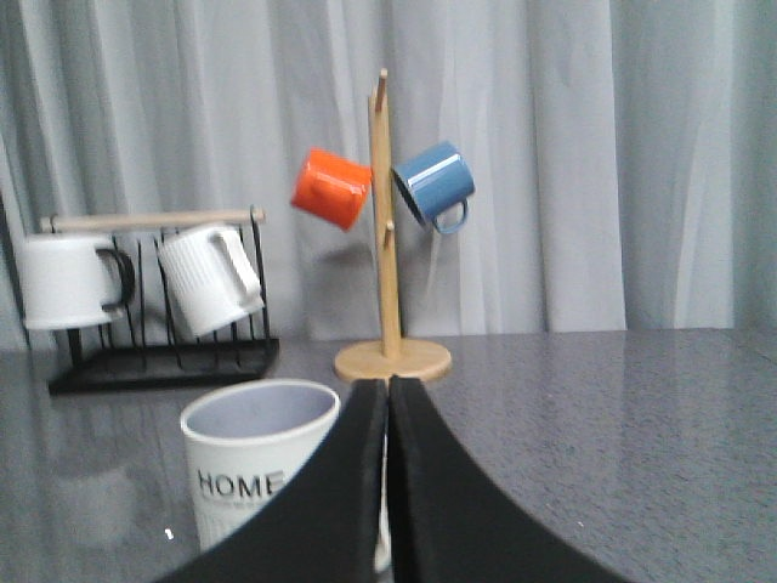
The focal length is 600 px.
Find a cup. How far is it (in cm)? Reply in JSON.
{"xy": [435, 182], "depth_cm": 61.7}
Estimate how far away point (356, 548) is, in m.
0.06
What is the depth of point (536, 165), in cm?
73.5
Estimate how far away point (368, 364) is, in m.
0.67
